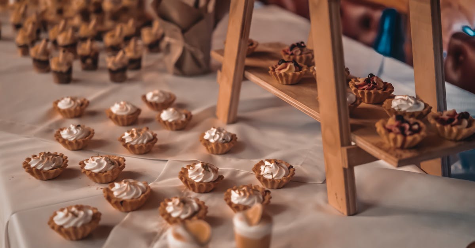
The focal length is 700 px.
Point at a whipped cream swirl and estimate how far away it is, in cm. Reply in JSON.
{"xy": [73, 217], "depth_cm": 78.5}
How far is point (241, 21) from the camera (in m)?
0.98
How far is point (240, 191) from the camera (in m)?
0.84
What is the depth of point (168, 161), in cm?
95.2
